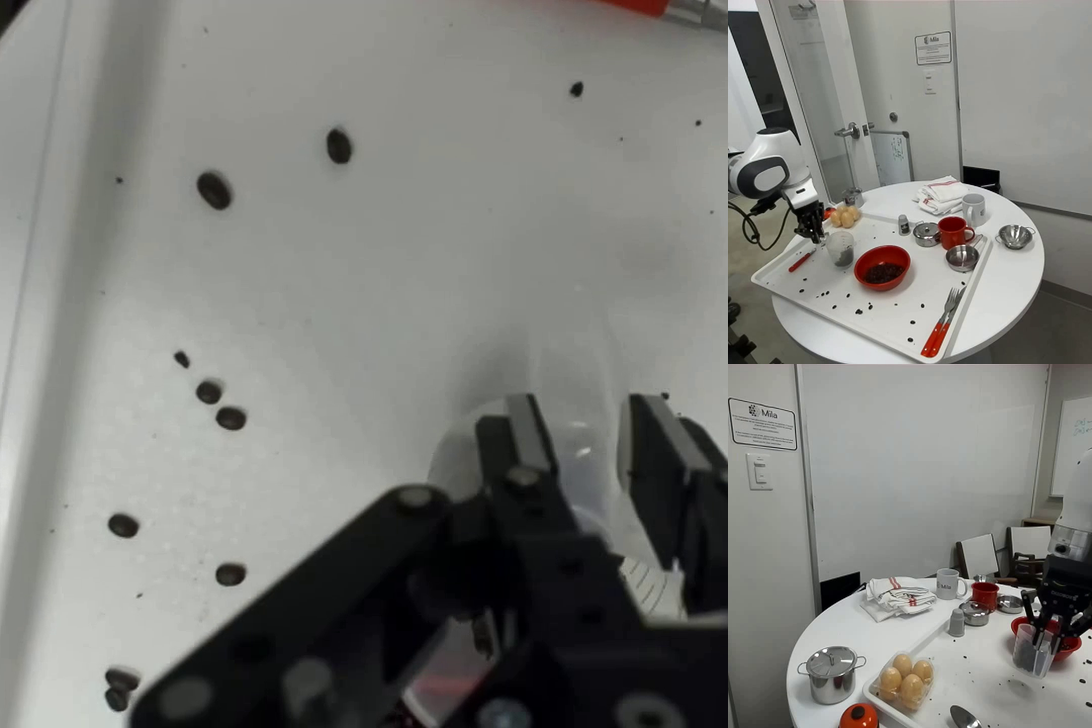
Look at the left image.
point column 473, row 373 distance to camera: 28.1 centimeters
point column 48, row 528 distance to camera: 29.4 centimeters
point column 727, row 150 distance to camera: 25.9 centimeters
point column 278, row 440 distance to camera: 28.8 centimeters
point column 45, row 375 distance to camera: 26.6 centimeters
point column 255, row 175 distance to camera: 25.8 centimeters
